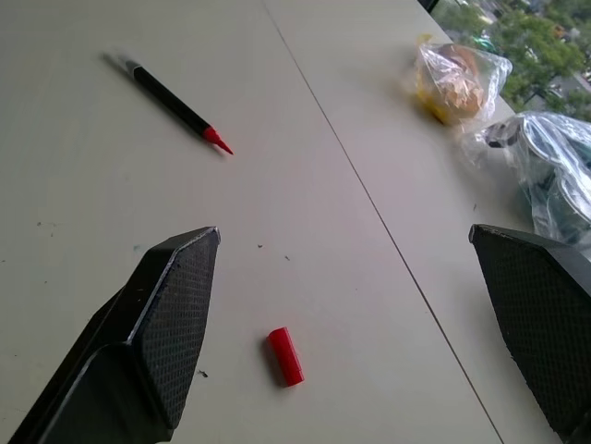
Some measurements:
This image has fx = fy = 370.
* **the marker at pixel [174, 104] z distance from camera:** 29 cm
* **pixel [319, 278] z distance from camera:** 25 cm
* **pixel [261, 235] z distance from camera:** 26 cm
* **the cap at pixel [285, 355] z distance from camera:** 20 cm
